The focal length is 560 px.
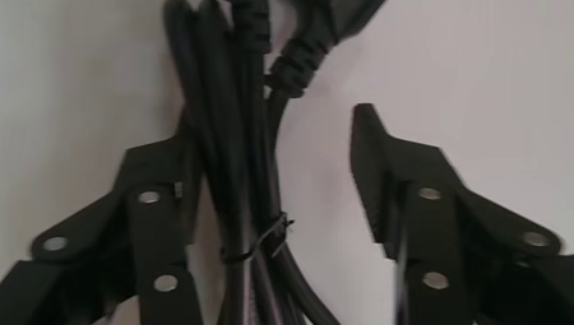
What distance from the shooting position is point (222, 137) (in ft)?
0.488

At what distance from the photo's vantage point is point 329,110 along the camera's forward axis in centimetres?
18.6

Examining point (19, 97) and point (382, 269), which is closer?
point (19, 97)

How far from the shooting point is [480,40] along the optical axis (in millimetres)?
214

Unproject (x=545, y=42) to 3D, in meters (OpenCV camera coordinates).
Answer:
(0.104, -0.049, 0.228)

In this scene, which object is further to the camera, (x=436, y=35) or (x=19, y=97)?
(x=436, y=35)

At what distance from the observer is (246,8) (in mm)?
152

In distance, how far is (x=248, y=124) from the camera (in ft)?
0.504

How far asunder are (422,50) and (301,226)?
7.8 cm

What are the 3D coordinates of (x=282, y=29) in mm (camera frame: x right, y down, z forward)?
(-2, -43, 178)

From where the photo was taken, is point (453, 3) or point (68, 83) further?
point (453, 3)

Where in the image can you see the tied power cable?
(240, 122)

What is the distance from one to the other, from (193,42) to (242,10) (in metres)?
0.016

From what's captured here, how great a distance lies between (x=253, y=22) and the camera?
152 mm

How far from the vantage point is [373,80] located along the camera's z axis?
193 mm

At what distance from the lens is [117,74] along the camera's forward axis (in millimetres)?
158

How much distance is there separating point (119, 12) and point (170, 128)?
38 millimetres

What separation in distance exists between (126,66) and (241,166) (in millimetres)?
46
